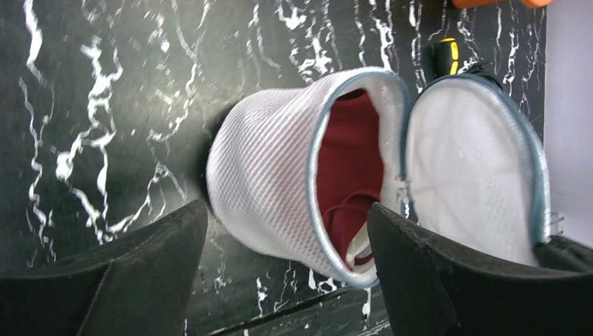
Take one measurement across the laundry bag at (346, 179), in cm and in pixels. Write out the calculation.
True size ~ 22.1 cm
Endpoints: (209, 198), (542, 153)
Size in the image = sqrt((542 - 209)**2 + (198 - 153)**2) = 336 px
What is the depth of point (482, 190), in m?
0.190
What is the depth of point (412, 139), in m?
0.247
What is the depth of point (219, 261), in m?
0.305
